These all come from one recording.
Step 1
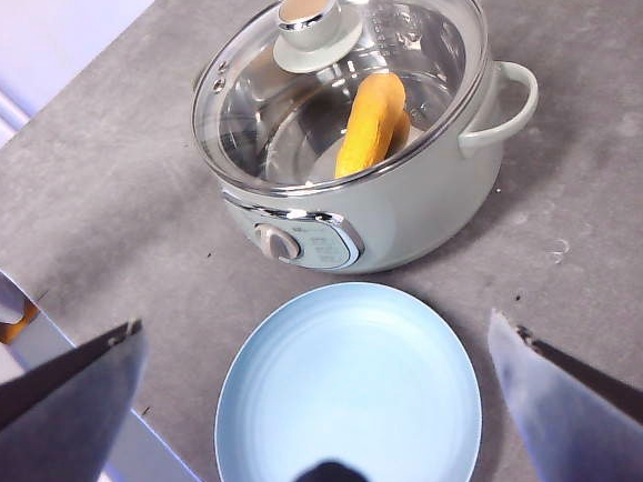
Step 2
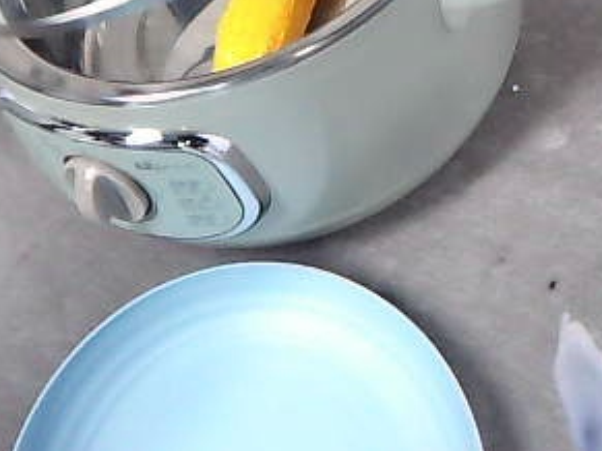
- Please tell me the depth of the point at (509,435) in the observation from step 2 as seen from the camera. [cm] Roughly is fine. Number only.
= 38
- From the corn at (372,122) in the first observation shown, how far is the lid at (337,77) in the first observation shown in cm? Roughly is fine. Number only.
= 10
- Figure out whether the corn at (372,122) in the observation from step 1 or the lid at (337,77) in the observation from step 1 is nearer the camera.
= corn
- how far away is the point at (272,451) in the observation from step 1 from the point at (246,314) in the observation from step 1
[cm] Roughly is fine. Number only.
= 13
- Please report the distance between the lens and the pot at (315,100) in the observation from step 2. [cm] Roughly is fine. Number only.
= 34
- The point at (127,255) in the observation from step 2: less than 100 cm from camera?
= Yes.
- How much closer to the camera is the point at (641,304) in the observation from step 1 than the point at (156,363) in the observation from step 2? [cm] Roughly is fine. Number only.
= 7
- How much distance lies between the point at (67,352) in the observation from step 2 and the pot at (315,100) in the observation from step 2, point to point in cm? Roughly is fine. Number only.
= 19
